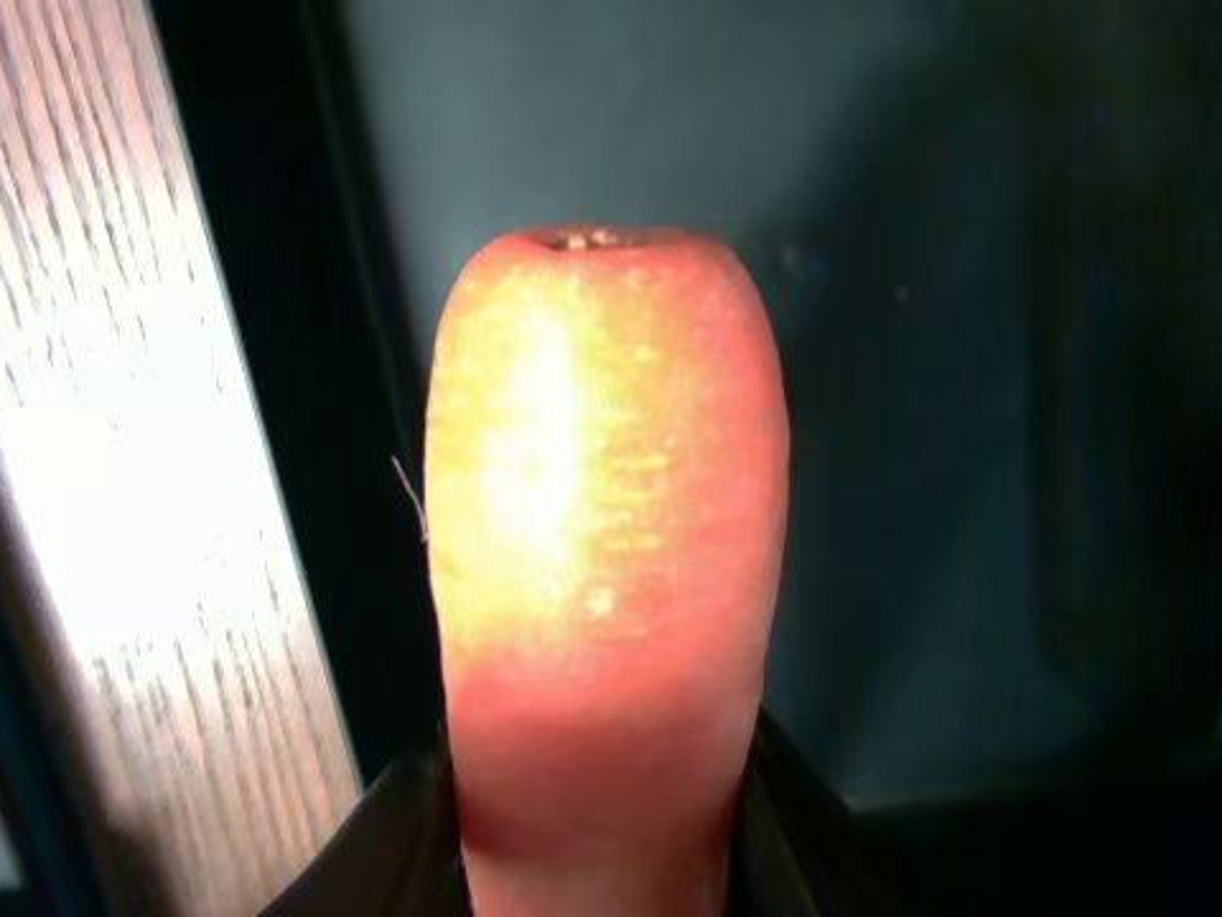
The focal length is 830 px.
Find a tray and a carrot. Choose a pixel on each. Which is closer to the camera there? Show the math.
Tray: pixel (978, 383), depth ≈ 16.4 cm
Carrot: pixel (602, 510), depth ≈ 7.2 cm
Comparison: 7.2 < 16.4
Answer: carrot
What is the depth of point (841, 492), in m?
0.17
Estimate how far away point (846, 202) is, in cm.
15.5
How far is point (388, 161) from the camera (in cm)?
15.4
